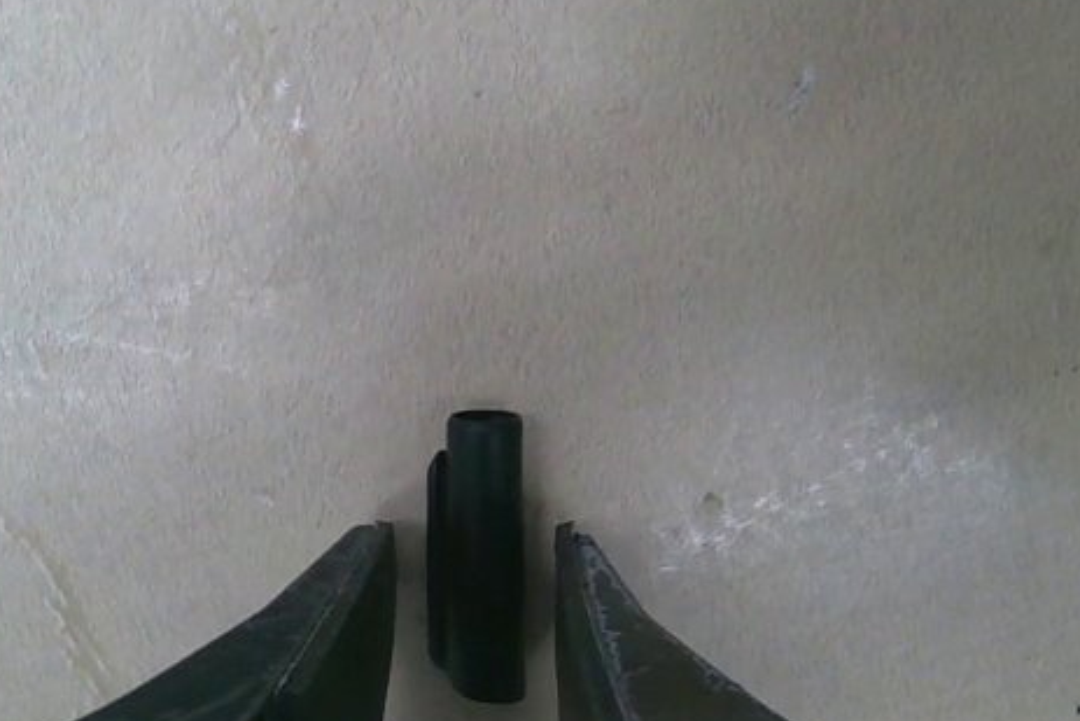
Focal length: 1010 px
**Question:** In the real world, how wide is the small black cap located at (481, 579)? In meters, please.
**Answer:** 0.014 m, roughly.

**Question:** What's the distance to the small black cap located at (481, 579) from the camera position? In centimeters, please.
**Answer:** About 14.7 cm from the camera.

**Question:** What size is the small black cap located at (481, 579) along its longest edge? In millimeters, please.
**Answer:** Roughly 44 mm at its longest.

